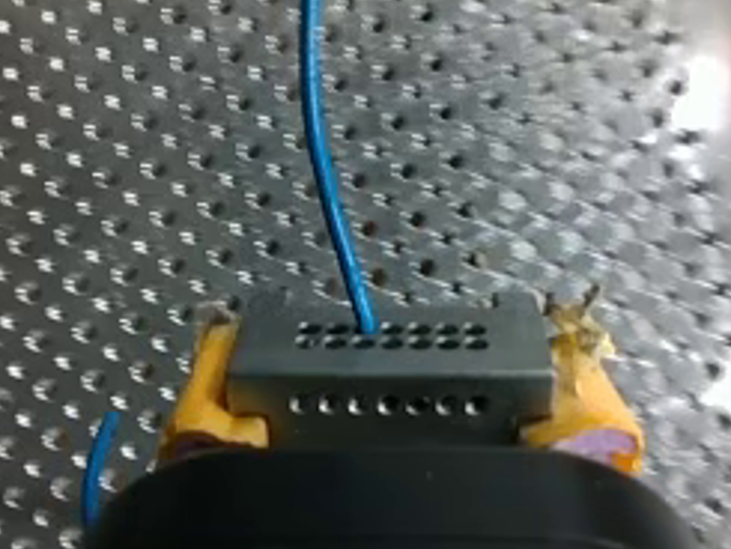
Prompt: How far away from the viewer does pixel (x=457, y=153) sit (cm)? Just the number.
Response: 37.3

Prompt: How much distance separates the camera from pixel (x=108, y=120) (cm)? Just the number.
Response: 39.5

Prompt: Along the viewing direction, how far away is pixel (x=177, y=234) (cm)? Just the number.
Response: 38.4

Prompt: What depth does the camera see pixel (x=625, y=275) at (cm)? Just the number.
Response: 36.6

Prompt: Work out how far pixel (x=634, y=144) is from the camera's viewpoint. [cm] Just the number.
Response: 36.9

